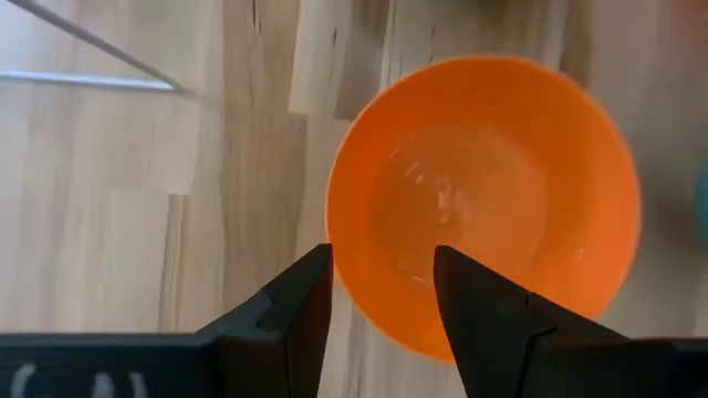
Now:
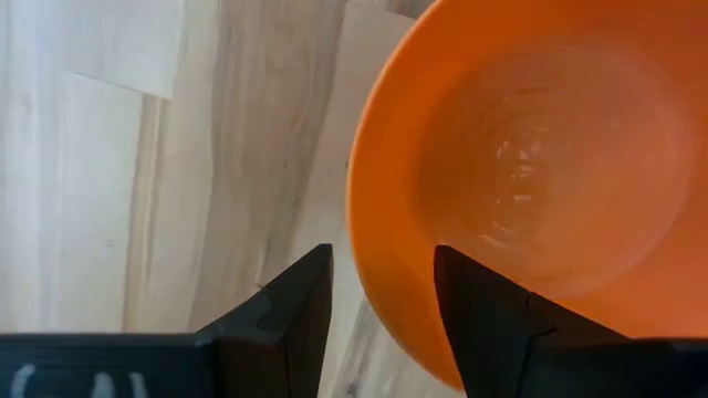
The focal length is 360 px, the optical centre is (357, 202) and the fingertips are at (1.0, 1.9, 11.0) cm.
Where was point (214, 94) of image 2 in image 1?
[221, 188]
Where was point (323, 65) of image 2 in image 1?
[296, 160]
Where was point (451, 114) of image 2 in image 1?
[388, 176]
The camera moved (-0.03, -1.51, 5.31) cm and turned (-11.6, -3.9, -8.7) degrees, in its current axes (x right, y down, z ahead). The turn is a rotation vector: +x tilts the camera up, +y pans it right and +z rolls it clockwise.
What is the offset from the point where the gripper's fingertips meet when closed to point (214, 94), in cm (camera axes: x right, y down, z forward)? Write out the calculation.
In image 1: (221, 188)
Lens distortion: small
Corrected for the turn = (221, 188) rotated by (11.6, 3.9, 8.7) degrees = (253, 96)
Parallax in x = 253 - 214 = 39 px
Pixels from centre = 253 - 357 = -104 px
Depth = (focal length * move right - pixels from centre * move ahead) / parallax = (360 * (-0.03) - (-104) * 5.31) / 39 = (-10.8 - (-552.24)) / 39 = 541.44 / 39 = 13.9 cm
Right of the camera = (x - centre x) * depth / focal length = (214 - 357) * 13.9 / 360 = -5.5 cm
Down from the camera = (y - centre y) * depth / focal length = (94 - 202) * 13.9 / 360 = -4.2 cm
Offset = (right, down, depth) - fingertips = (-5.5, -4.2, 13.9) - (1.0, 1.9, 11.0) = (-6.5, -6.1, 2.9) cm
Between the fingers? no
